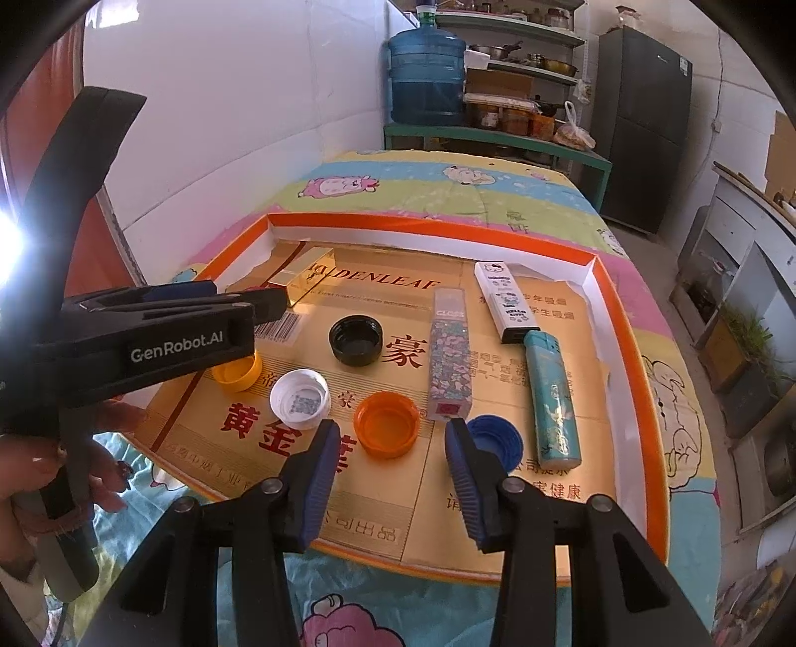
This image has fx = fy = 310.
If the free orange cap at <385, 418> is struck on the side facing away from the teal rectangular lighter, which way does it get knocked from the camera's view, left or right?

right

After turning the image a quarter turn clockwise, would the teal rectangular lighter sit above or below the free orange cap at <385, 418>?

below

